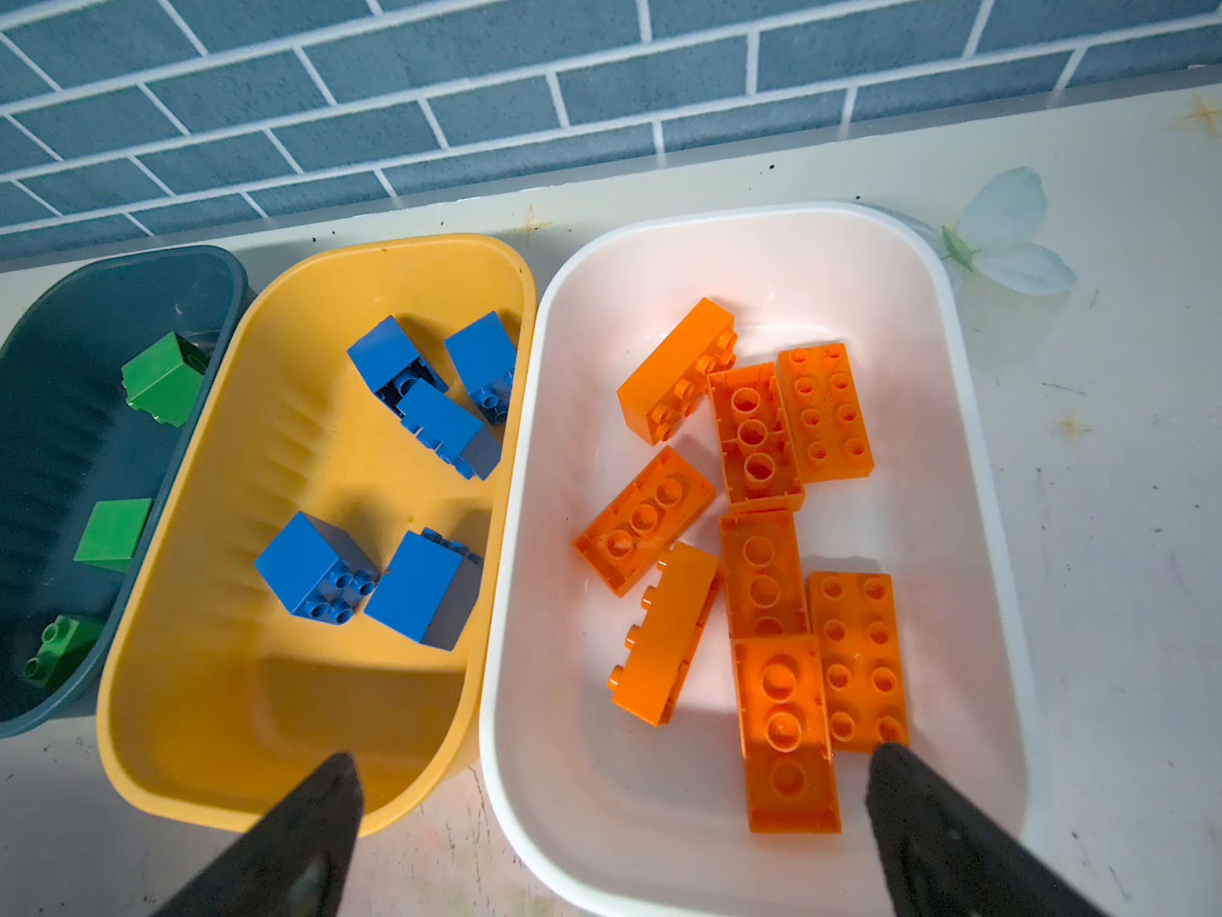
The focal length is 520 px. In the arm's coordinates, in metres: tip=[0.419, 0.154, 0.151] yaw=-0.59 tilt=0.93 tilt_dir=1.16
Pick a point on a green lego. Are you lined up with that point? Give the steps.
Green lego: pixel (165, 371)
Where the gripper would land if lowered straight down: (675, 753)
Offset right in the picture: about -0.296 m
Offset up in the picture: about 0.196 m
Picture right, in the arm's axes = (cos(yaw), sin(yaw)) = (cos(-0.59), sin(-0.59)) = (0.831, -0.556)
Picture up, in the arm's axes = (-sin(yaw), cos(yaw)) = (0.556, 0.831)
Move = offset right * picture right + offset up * picture up = -0.296 * (0.831, -0.556) + 0.196 * (0.556, 0.831) = (-0.137, 0.327) m
New position = tip + move = (0.419, 0.154) + (-0.137, 0.327) = (0.282, 0.481) m
Length of the move = sqrt((-0.137)^2 + 0.327^2) = 0.355 m
Lined up (within 0.02 m)? 0.355 >= 0.02, so no
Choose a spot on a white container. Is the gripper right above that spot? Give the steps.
White container: pixel (619, 797)
Where the gripper would land if lowered straight down: (675, 753)
Offset right in the picture: about -0.024 m
Offset up in the picture: about -0.016 m
Picture right, in the arm's axes = (cos(yaw), sin(yaw)) = (cos(-0.59), sin(-0.59)) = (0.831, -0.556)
Picture up, in the arm's axes = (-sin(yaw), cos(yaw)) = (0.556, 0.831)
Move = offset right * picture right + offset up * picture up = -0.024 * (0.831, -0.556) + (-0.016) * (0.556, 0.831) = (-0.029, 0.000) m
New position = tip + move = (0.419, 0.154) + (-0.029, 0.000) = (0.390, 0.154) m
Length of the move = sqrt((-0.029)^2 + 0.000^2) = 0.029 m
Lined up (within 0.02 m)? 0.029 >= 0.02, so no
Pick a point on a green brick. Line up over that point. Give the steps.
Green brick: pixel (69, 638)
Where the gripper would land if lowered straight down: (675, 753)
Offset right in the picture: about -0.302 m
Offset up in the picture: about 0.049 m
Picture right, in the arm's axes = (cos(yaw), sin(yaw)) = (cos(-0.59), sin(-0.59)) = (0.831, -0.556)
Picture up, in the arm's axes = (-sin(yaw), cos(yaw)) = (0.556, 0.831)
Move = offset right * picture right + offset up * picture up = -0.302 * (0.831, -0.556) + 0.049 * (0.556, 0.831) = (-0.224, 0.209) m
New position = tip + move = (0.419, 0.154) + (-0.224, 0.209) = (0.195, 0.363) m
Length of the move = sqrt((-0.224)^2 + 0.209^2) = 0.306 m
Lined up before the move (within 0.02 m)? 0.306 >= 0.02, so no
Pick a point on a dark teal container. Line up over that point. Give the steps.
Dark teal container: pixel (53, 447)
Where the gripper would land if lowered straight down: (675, 753)
Offset right in the picture: about -0.372 m
Offset up in the picture: about 0.158 m
Picture right, in the arm's axes = (cos(yaw), sin(yaw)) = (cos(-0.59), sin(-0.59)) = (0.831, -0.556)
Picture up, in the arm's axes = (-sin(yaw), cos(yaw)) = (0.556, 0.831)
Move = offset right * picture right + offset up * picture up = -0.372 * (0.831, -0.556) + 0.158 * (0.556, 0.831) = (-0.221, 0.338) m
New position = tip + move = (0.419, 0.154) + (-0.221, 0.338) = (0.198, 0.492) m
Length of the move = sqrt((-0.221)^2 + 0.338^2) = 0.404 m
Lined up before the move (within 0.02 m)? 0.404 >= 0.02, so no
